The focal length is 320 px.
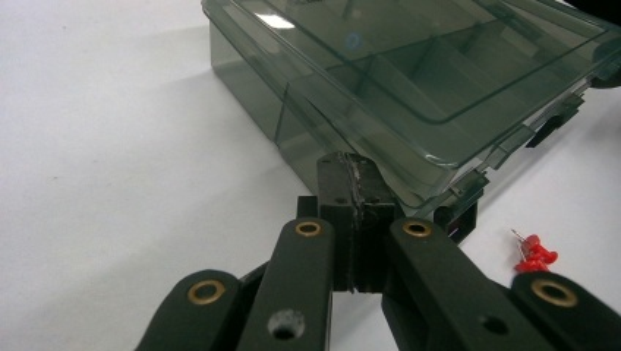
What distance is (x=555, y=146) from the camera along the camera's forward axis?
0.690 ft

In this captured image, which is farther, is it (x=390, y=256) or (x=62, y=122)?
(x=62, y=122)

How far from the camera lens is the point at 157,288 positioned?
10.5cm

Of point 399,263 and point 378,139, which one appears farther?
point 378,139

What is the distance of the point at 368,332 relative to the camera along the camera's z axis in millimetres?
113

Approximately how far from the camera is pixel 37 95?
0.136 metres

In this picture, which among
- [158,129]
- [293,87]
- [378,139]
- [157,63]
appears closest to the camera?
[378,139]

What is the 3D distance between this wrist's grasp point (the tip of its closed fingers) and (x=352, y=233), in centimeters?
4.0

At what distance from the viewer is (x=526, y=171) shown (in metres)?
0.188

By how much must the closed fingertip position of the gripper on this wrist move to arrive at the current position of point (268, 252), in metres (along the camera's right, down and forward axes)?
(-0.026, 0.022, 0.008)

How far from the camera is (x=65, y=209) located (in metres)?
0.112

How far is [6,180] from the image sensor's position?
0.113 metres

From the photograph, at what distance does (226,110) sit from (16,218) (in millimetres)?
90

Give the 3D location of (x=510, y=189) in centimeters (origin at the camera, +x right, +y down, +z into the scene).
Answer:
(11.1, 0.8, 17.6)

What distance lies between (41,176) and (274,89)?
9.2cm

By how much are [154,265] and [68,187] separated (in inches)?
1.78

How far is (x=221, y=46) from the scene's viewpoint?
148mm

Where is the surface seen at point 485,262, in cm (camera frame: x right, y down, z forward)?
(7.9, 3.9, 14.3)

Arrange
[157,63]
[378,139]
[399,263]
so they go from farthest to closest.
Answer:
[157,63]
[378,139]
[399,263]

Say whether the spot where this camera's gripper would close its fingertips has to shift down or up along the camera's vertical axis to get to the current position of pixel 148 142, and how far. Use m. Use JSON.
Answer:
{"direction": "up", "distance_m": 0.022}

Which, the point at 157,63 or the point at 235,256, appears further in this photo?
the point at 157,63

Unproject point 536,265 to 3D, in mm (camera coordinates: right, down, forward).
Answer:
(103, 41, 144)

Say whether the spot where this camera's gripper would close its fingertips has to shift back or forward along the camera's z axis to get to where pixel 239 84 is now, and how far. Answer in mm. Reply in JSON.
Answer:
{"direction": "forward", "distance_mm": 37}

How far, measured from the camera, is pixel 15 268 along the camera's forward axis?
0.099 metres

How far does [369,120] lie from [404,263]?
4.3 cm

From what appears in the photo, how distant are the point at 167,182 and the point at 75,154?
0.122 feet

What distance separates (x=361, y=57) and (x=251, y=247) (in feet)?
0.300
